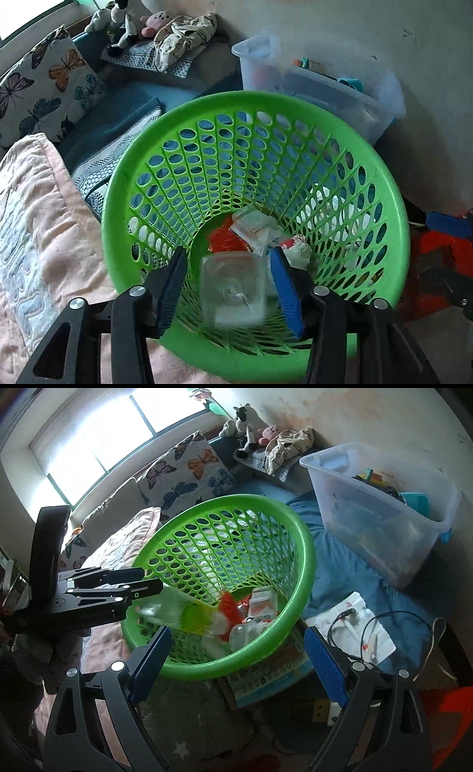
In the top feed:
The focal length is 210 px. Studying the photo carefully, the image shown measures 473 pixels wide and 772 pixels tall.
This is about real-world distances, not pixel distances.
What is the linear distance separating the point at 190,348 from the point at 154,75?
0.990 meters

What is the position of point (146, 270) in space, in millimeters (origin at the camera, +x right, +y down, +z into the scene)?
(-72, 63, 151)

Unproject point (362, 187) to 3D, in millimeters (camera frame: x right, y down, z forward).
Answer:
(143, -5, 209)

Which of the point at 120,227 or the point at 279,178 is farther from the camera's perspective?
the point at 279,178

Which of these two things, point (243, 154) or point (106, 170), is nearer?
point (243, 154)

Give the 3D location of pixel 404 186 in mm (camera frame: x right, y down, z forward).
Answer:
(697, -31, 676)

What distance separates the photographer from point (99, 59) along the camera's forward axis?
30.36 inches

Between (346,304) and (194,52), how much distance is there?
2.636ft

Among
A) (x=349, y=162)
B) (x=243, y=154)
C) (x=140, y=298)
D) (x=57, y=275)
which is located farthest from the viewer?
(x=243, y=154)

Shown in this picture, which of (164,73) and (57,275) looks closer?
(57,275)

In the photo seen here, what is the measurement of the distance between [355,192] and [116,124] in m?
0.793

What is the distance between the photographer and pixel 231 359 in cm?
9.8

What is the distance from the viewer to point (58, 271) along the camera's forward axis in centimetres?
12.1

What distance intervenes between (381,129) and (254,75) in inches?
13.39

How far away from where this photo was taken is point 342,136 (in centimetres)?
21.3

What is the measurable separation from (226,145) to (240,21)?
70.2 cm

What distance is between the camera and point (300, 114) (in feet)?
0.740

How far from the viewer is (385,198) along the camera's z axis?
0.586 ft

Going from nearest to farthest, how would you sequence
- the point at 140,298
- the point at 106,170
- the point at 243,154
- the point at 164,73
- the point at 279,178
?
the point at 140,298 < the point at 243,154 < the point at 279,178 < the point at 106,170 < the point at 164,73

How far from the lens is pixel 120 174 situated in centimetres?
15.6

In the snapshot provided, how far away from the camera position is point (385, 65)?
1.500 ft

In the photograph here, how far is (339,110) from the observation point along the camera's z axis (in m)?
0.421

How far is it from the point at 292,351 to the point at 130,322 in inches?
4.69
